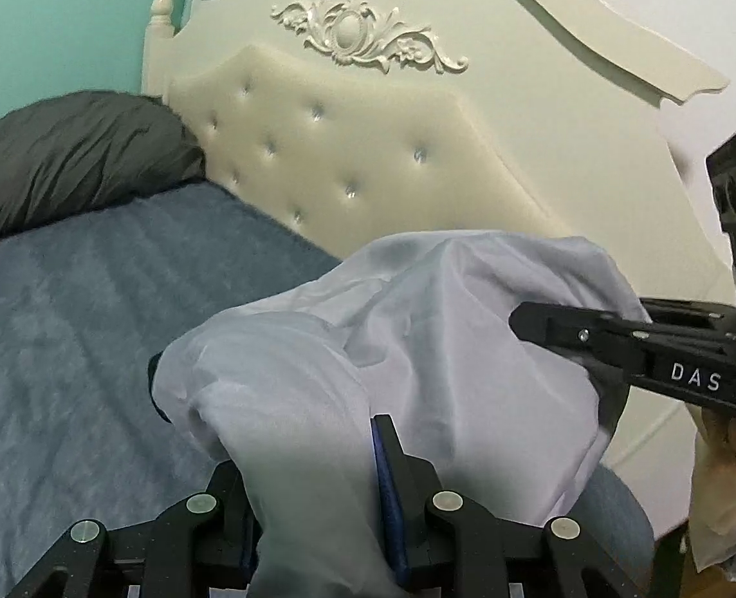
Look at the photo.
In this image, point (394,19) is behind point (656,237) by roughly 0.09m.
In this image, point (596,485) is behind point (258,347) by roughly 0.33m.
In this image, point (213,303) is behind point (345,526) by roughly 0.47m.
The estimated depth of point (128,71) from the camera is 0.81m.
